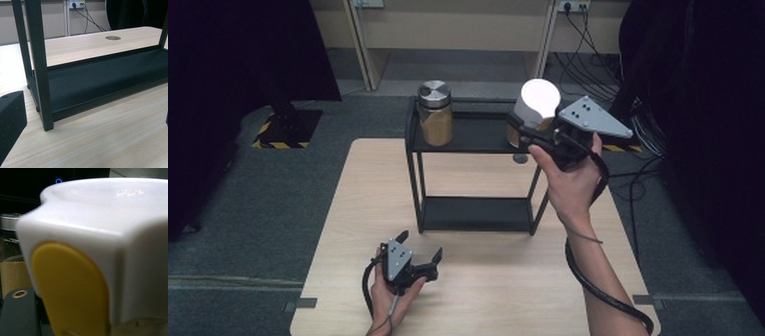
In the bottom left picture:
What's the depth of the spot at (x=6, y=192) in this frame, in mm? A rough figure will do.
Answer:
Close to 1210 millimetres.
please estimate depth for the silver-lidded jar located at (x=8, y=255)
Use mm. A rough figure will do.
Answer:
Somewhere near 184 millimetres.
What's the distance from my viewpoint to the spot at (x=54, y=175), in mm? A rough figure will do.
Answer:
Maybe 1417 millimetres.
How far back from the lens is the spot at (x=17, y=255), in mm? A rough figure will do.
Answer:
I'd say 183 millimetres.
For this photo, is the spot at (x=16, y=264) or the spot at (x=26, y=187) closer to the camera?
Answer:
It's the spot at (x=16, y=264).
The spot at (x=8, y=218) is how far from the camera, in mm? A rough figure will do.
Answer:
It's about 179 millimetres away.
